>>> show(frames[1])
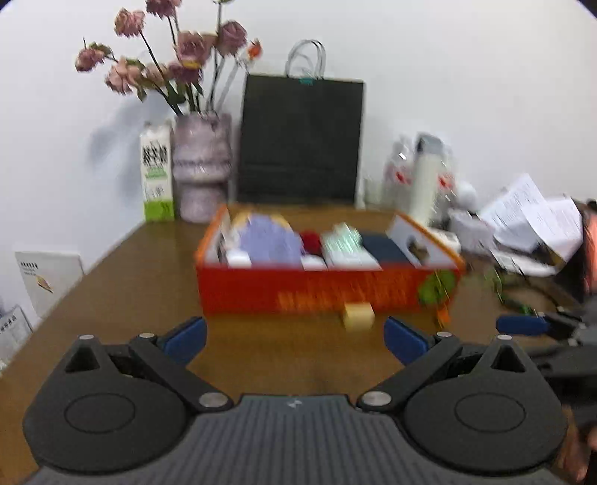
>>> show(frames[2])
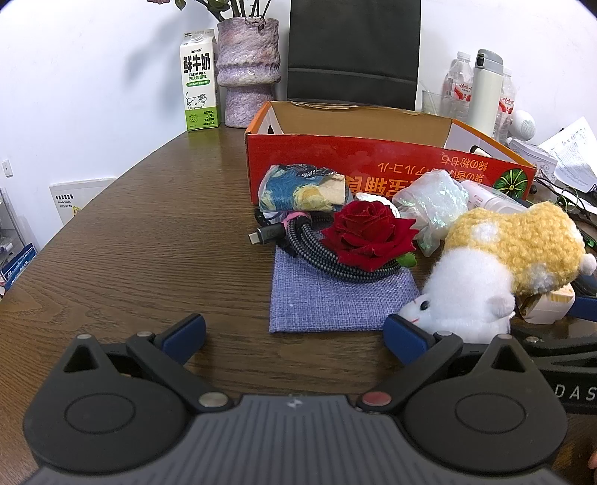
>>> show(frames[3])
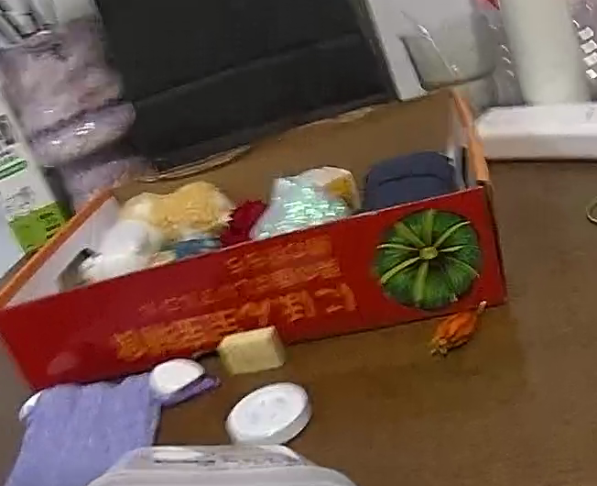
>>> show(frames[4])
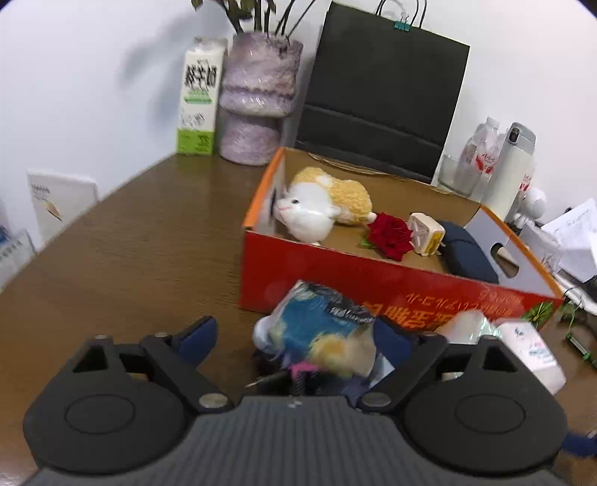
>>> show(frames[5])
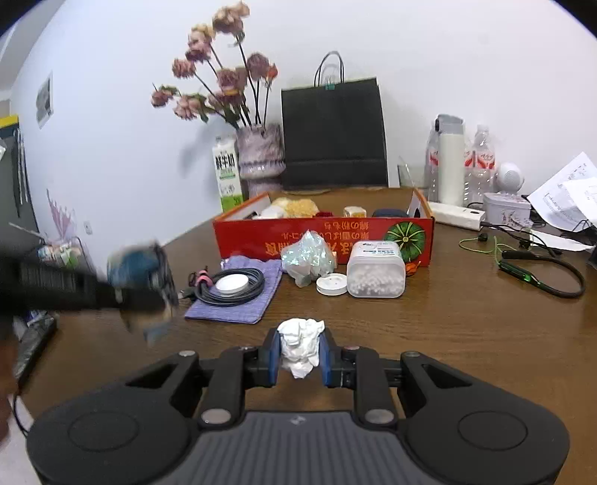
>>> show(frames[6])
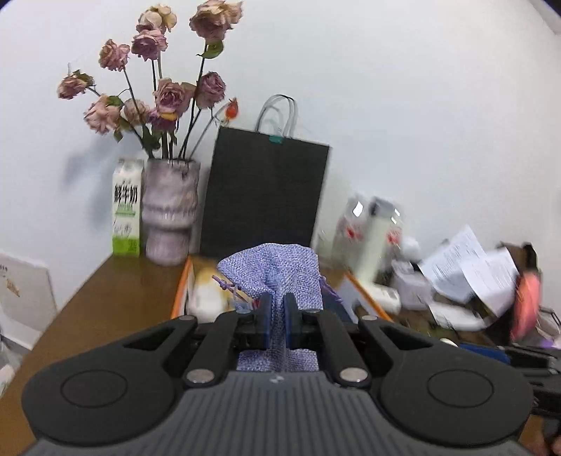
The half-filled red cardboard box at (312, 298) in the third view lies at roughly 374mm from the camera.
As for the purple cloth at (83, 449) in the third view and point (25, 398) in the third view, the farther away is point (25, 398) in the third view.
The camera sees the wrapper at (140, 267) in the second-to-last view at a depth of 185mm.
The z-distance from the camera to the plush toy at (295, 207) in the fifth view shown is 544mm.
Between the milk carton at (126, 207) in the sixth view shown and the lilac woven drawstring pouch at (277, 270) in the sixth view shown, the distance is 493mm.
